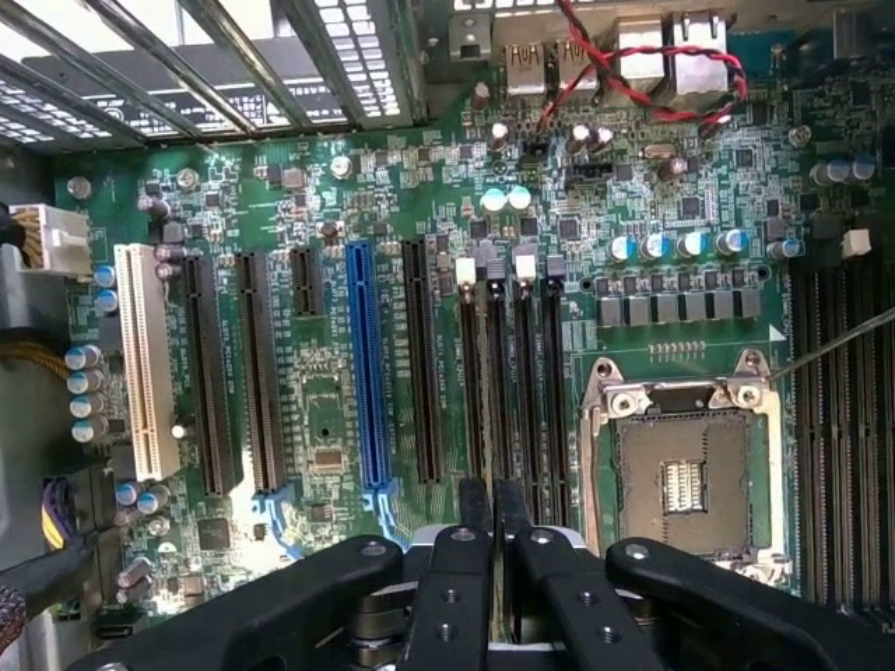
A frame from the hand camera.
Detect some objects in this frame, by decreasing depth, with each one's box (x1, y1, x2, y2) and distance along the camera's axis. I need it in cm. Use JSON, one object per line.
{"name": "green motherboard", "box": [56, 36, 875, 616], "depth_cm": 20.3}
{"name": "white power connector", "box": [10, 204, 92, 277], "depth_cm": 19.2}

